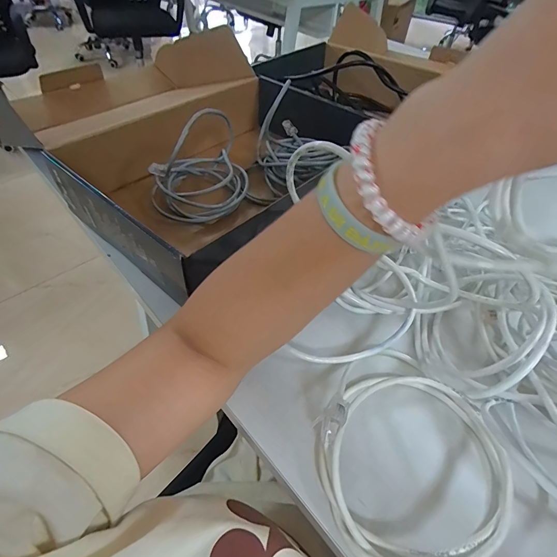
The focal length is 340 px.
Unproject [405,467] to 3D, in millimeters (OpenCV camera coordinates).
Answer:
(92, 137, 247)

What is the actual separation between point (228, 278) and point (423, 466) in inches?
7.73

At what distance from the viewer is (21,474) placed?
160 millimetres

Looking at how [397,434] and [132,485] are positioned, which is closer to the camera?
[132,485]

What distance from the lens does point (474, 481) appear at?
0.788ft

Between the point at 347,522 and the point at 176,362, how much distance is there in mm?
148

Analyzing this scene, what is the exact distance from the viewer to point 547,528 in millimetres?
227

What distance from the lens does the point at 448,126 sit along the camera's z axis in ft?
0.405

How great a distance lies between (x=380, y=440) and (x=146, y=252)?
250 mm

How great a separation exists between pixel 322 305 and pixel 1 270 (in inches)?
62.89

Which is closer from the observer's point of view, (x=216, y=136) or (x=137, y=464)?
(x=137, y=464)

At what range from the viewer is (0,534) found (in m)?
0.148

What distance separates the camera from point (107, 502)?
0.185 m

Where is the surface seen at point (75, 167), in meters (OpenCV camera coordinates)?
(-0.238, -0.130, 0.398)

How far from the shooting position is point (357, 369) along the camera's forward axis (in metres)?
0.293

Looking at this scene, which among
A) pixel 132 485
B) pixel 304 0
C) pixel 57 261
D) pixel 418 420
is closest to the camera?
pixel 132 485

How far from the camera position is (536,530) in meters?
0.225

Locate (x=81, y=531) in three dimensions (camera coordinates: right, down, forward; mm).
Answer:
(-98, 126, 168)

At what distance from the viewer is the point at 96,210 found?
13.04 inches

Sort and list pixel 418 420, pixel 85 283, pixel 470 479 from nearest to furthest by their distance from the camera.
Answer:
pixel 470 479 < pixel 418 420 < pixel 85 283

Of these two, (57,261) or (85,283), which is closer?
(85,283)

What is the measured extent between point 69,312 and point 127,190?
3.527 feet

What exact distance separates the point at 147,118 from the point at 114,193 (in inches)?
4.07
